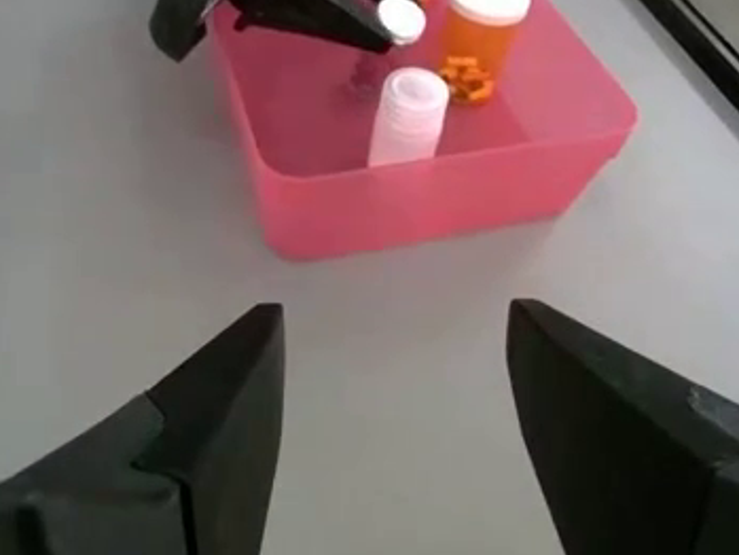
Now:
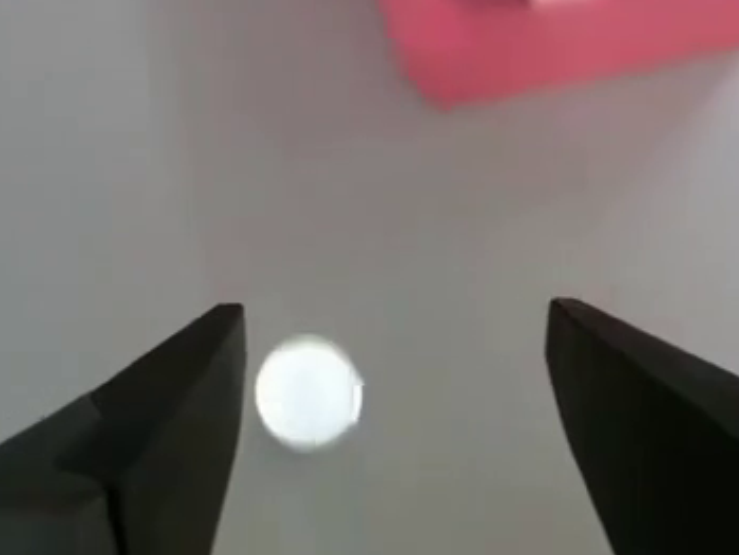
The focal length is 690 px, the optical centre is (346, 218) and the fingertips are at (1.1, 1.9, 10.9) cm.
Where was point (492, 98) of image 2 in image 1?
[337, 249]
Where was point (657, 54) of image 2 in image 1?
[474, 215]
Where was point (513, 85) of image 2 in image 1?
[352, 237]
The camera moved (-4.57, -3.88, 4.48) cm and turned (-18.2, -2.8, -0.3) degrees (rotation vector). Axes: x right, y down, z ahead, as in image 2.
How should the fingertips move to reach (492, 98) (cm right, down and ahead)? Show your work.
In image 1: (337, 249)
Lens distortion: small
With the camera's turn undone = (337, 249) rotated by (18.2, 2.8, 0.3) degrees = (372, 25)
Parallax in x = 372 - 492 = -120 px
Pixels from centre = 372 - 346 = 26 px
Depth = (focal length · move right - pixels from centre · move ahead) / parallax = (690 · (-4.57) - 26 · 4.48) / (-120) = (-3153.3 - 116.48) / (-120) = -3269.78 / (-120) = 27.2 cm
Right of the camera = (x - centre x) · depth / focal length = (492 - 346) · 27.2 / 690 = 5.8 cm
Down from the camera = (y - centre y) · depth / focal length = (98 - 218) · 27.2 / 690 = -4.7 cm
Offset = (right, down, depth) - fingertips = (5.8, -4.7, 27.2) - (1.1, 1.9, 10.9) = (4.7, -6.6, 16.3) cm
Between the fingers? no
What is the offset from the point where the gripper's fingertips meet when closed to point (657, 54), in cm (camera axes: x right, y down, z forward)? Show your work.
In image 1: (474, 215)
Lens distortion: small
With the camera's turn undone = (474, 215) rotated by (18.2, 2.8, 0.3) degrees = (518, -13)
Parallax in x = 518 - 657 = -139 px
Pixels from centre = 518 - 346 = 172 px
Depth = (focal length · move right - pixels from centre · move ahead) / parallax = (690 · (-4.57) - 172 · 4.48) / (-139) = (-3153.3 - 770.56) / (-139) = -3923.86 / (-139) = 28.2 cm
Right of the camera = (x - centre x) · depth / focal length = (657 - 346) · 28.2 / 690 = 12.7 cm
Down from the camera = (y - centre y) · depth / focal length = (54 - 218) · 28.2 / 690 = -6.7 cm
Offset = (right, down, depth) - fingertips = (12.7, -6.7, 28.2) - (1.1, 1.9, 10.9) = (11.6, -8.6, 17.3) cm
Between the fingers? no
